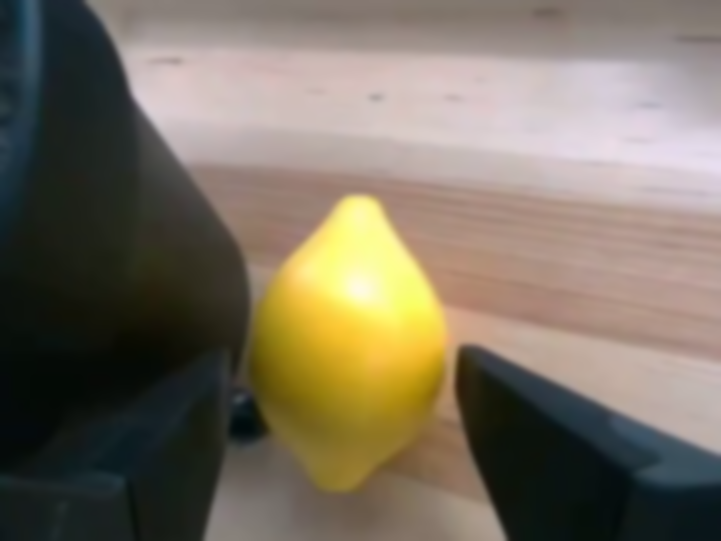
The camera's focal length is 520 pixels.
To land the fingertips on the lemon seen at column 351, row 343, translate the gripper 0 centimetres left, 1 centimetre up and 1 centimetre back.
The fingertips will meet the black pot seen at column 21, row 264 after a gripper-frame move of 5 centimetres left, 3 centimetres up and 3 centimetres back.
